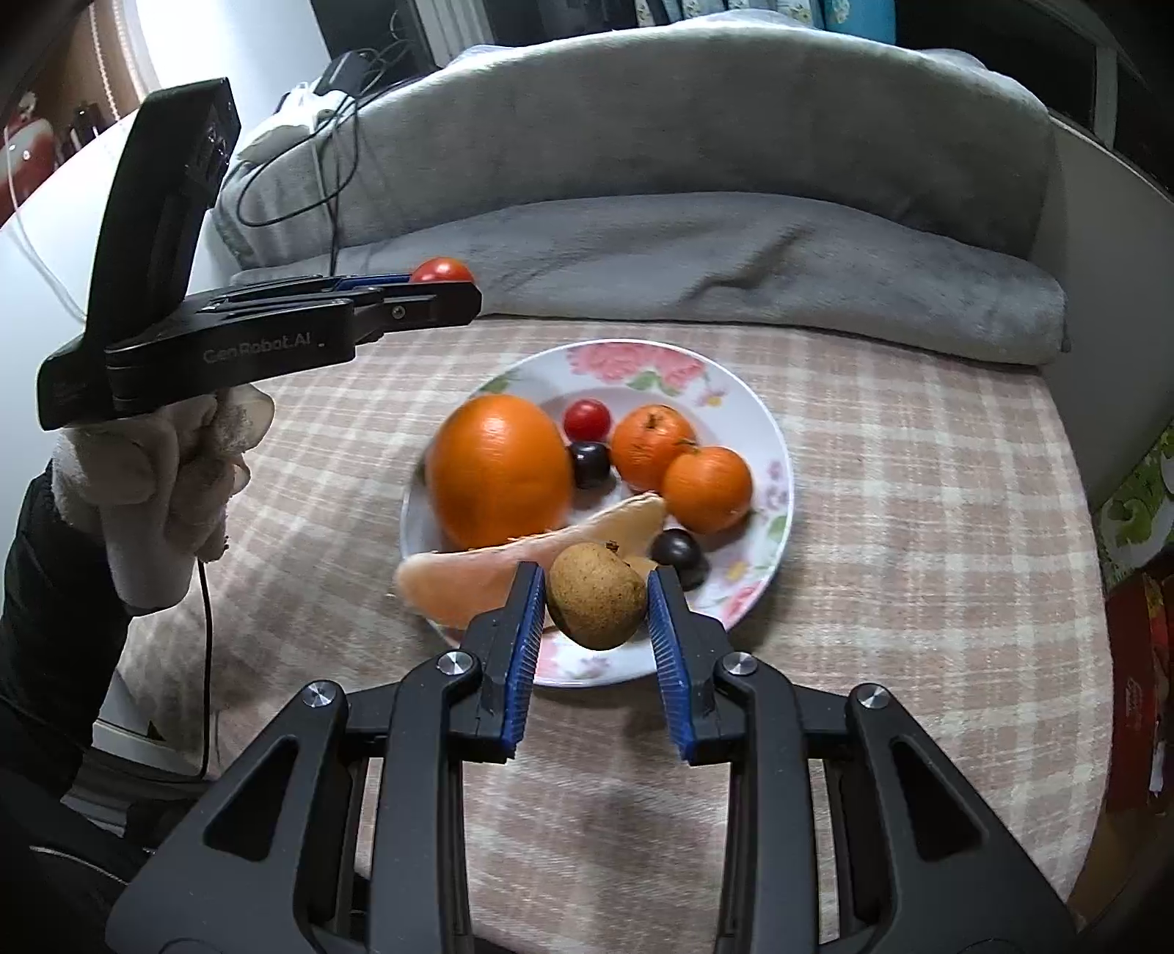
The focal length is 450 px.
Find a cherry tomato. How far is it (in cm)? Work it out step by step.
Pixel: (585, 422)
Endpoints: (563, 420), (610, 420)
Apparent span = 610 − 563 = 47 px
Real span ≈ 2.4 cm
Distance from the camera = focal length × real span ÷ apparent span = 450 × 2.4 ÷ 47 = 23.0 cm
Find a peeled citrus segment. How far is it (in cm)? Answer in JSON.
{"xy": [446, 588], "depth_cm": 14.3}
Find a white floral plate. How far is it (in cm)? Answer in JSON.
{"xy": [621, 372], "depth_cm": 24.0}
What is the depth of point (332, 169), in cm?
29.8
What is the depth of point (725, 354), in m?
0.268
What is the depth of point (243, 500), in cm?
28.2
